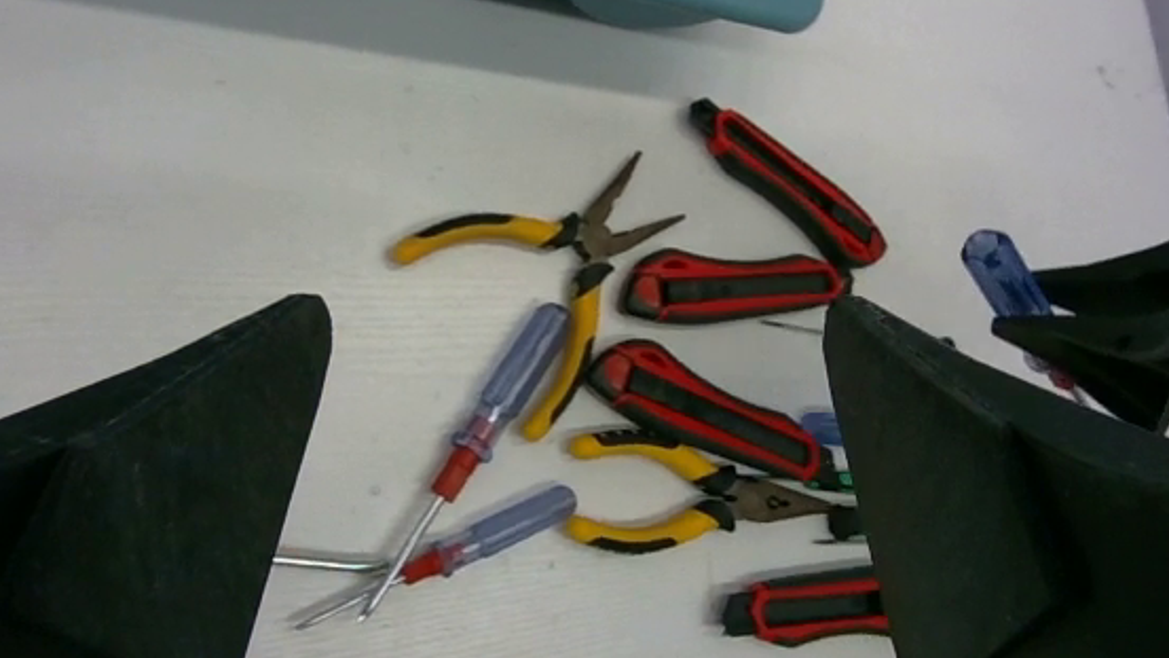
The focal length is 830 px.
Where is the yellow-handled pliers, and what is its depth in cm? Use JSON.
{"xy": [584, 231], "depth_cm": 41.5}
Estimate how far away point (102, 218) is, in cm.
32.2
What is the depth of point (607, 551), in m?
0.39
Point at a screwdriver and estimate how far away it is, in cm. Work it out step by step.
Position in the image: (537, 345)
Endpoints: (359, 620), (561, 307)
Span in pixels = √((561 - 359)² + (620 - 307)²) = 373 px
Real span ≈ 15.6 cm
Depth = focal length × real span / span in pixels = 830 × 15.6 / 373 = 34.7 cm
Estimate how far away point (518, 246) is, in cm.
40.7
